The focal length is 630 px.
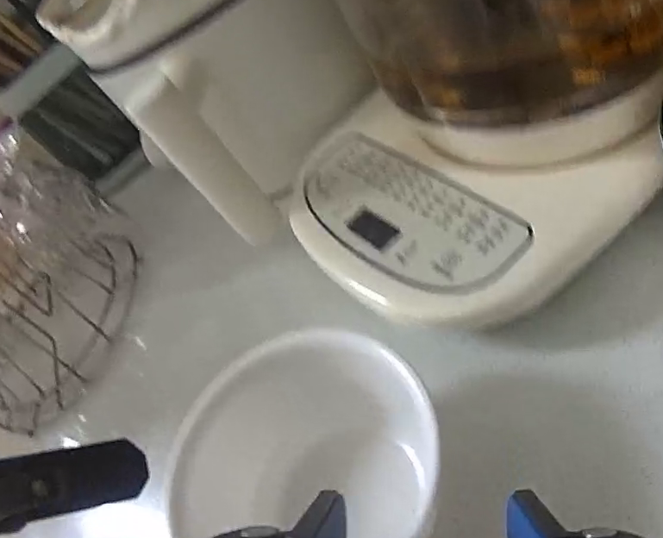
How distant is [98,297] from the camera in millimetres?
436

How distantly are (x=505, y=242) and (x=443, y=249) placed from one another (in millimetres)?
27

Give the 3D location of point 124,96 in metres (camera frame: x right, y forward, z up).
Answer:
(-0.122, 0.352, 0.102)

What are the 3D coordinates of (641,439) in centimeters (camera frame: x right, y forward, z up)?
(11.6, 21.3, -6.3)

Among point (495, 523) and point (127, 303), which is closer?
point (495, 523)

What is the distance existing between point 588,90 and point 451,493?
0.560 feet

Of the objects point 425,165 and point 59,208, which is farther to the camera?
point 59,208

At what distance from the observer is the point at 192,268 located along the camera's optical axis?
41.0 centimetres

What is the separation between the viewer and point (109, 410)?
0.370 m

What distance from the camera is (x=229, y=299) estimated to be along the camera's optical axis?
373 mm

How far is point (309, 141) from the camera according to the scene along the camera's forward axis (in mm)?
367

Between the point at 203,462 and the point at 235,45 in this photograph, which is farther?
the point at 235,45

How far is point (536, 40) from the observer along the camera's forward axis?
22.2 cm

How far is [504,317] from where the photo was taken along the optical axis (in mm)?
246

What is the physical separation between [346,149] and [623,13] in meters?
0.171

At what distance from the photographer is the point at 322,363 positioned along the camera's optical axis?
259mm

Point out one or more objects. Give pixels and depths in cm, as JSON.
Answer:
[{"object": "white bowl", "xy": [302, 448], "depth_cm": 27.3}]

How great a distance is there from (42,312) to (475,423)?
312 millimetres
